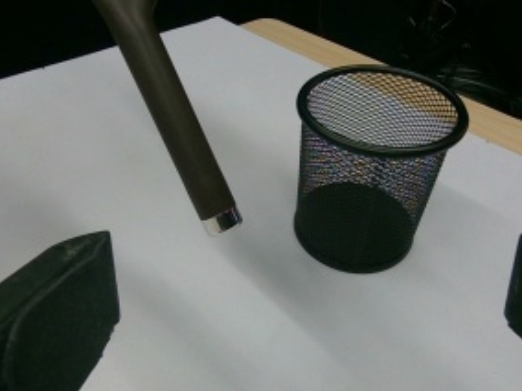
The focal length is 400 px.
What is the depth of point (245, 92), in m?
0.413
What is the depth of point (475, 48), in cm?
171.0
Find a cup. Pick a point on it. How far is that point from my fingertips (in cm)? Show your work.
Where the fingertips would meet: pixel (306, 243), depth ≈ 11.2 cm
Cup: pixel (383, 114), depth ≈ 25.3 cm
Ahead = object depth - fingertip depth = 25.3 - 11.2 = 14.1 cm
Right of the fingertips ≈ 6.0 cm
Down from the fingertips ≈ -7.3 cm
Straight-line distance = √(ahead² + right² + down²) = √(14.1² + 6.0² + (-7.3)²) = 17.0 cm
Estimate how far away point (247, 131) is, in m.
0.365
